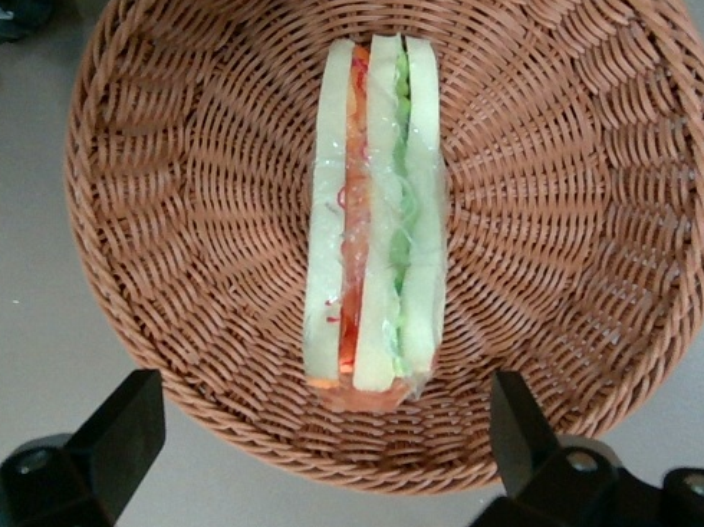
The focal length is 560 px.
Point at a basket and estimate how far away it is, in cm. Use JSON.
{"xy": [196, 137], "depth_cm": 28.7}
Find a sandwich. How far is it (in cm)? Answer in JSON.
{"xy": [378, 224], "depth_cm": 20.2}
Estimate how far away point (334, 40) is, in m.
0.257
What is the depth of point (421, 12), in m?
0.256
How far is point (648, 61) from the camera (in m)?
0.220
